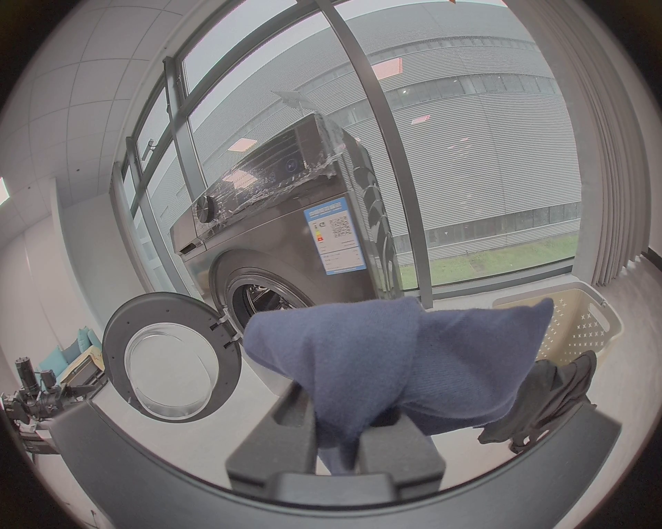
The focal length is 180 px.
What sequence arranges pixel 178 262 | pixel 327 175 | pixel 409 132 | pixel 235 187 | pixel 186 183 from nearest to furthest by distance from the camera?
pixel 327 175 → pixel 235 187 → pixel 409 132 → pixel 186 183 → pixel 178 262

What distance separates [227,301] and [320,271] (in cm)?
35.1

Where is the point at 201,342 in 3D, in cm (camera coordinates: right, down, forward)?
(-38.9, 23.6, 43.6)

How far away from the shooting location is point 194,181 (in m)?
1.196

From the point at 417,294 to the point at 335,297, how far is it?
0.879 meters

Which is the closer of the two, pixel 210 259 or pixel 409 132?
pixel 210 259

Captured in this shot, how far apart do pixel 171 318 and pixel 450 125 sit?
1.359 m

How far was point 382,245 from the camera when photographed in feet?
1.184

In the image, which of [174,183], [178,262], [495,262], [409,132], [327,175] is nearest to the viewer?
[327,175]

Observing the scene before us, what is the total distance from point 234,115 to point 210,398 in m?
1.638

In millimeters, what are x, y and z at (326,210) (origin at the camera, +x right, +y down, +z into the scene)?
(-7, -74, 247)

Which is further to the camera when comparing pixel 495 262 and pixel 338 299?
pixel 495 262

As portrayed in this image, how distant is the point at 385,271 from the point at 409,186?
59.2 centimetres

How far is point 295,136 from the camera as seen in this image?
21.5cm

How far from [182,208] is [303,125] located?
2102 mm

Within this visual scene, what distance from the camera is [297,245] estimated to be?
0.290 metres

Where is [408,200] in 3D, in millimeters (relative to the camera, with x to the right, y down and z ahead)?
(354, -292, 758)

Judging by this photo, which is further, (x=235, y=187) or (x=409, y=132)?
(x=409, y=132)

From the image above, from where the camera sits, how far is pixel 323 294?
31.9 centimetres

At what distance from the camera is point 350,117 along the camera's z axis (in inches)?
30.43

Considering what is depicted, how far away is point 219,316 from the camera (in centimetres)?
50.0

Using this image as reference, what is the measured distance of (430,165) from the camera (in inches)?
30.63

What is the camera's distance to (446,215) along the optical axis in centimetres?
85.9
